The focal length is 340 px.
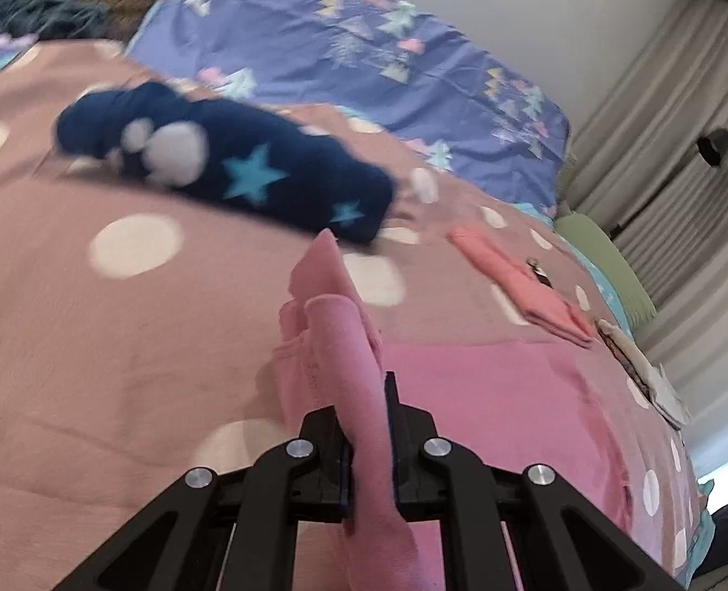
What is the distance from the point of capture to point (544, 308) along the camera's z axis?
1.276 feet

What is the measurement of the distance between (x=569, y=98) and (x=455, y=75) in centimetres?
76.5

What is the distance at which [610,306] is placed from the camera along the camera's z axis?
80.1 cm

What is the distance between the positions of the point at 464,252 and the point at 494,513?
1.655ft

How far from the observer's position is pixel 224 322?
193 mm

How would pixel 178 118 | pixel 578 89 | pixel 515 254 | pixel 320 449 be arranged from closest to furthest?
pixel 320 449, pixel 178 118, pixel 515 254, pixel 578 89

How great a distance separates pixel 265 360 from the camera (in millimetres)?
189

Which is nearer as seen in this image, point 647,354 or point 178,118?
point 178,118

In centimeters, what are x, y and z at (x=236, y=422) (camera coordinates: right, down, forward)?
(-6.5, 6.4, 15.4)

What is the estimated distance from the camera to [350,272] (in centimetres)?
28.3

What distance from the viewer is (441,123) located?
89.9cm

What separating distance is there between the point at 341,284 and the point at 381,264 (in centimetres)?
17.5

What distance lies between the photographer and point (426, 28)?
2.467ft

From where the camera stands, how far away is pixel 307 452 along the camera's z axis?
0.07m

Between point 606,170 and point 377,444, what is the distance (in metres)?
1.68

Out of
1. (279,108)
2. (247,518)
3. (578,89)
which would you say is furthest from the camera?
(578,89)

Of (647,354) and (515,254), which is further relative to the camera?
(647,354)

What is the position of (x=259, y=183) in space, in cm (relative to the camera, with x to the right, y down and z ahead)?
(-9.2, -9.9, 27.5)

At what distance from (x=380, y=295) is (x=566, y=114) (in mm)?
1578

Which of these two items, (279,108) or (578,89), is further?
(578,89)

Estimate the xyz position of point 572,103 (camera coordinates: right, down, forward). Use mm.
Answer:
(971, -906, 1164)

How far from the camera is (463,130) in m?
0.93

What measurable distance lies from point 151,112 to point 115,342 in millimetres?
210
